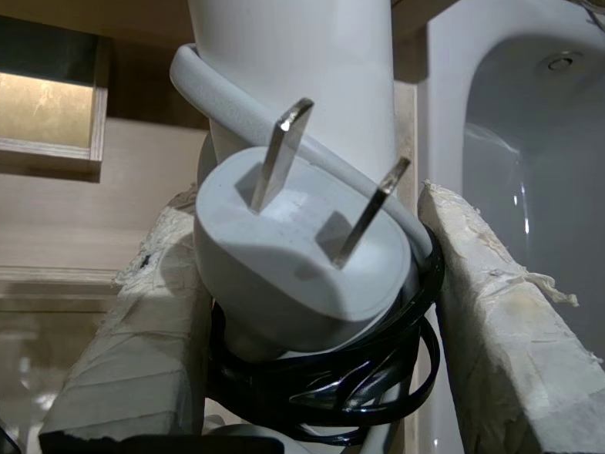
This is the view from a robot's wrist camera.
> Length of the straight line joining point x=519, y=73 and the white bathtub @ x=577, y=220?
0.402 m
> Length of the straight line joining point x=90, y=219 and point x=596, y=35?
0.967 m
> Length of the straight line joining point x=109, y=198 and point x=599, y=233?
1.042 m
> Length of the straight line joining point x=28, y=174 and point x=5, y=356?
0.406 m
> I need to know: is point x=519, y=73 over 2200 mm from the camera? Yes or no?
No
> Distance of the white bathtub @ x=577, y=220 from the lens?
1.183 m
